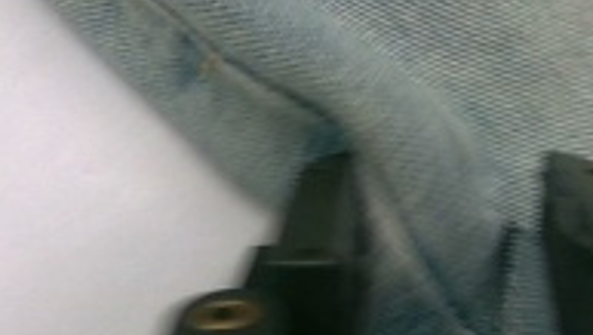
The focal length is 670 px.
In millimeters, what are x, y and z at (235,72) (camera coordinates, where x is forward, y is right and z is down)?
(113, -9, -15)

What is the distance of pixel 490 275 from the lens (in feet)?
0.311

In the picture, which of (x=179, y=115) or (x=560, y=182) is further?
(x=179, y=115)

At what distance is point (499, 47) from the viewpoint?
119mm

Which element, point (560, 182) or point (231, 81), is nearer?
point (560, 182)

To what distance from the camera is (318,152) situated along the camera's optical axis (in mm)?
105

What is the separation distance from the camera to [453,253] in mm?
95

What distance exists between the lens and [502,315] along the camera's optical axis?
0.091 meters

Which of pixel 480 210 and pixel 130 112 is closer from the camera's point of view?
pixel 480 210

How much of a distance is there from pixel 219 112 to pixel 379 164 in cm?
2.9

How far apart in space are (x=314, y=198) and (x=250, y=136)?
23mm

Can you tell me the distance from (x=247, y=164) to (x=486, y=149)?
0.127 ft

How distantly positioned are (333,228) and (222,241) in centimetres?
3.7

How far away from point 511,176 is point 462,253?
17 mm

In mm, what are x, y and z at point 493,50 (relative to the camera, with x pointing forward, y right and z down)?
(118, 35, -21)

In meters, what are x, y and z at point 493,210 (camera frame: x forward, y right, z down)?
(0.100, 0.030, 0.007)

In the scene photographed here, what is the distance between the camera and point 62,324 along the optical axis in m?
0.111

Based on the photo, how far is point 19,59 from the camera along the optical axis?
0.141m

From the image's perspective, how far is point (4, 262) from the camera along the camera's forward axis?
118 millimetres

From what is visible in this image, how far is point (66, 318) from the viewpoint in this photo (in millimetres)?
111

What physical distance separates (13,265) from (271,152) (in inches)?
1.86
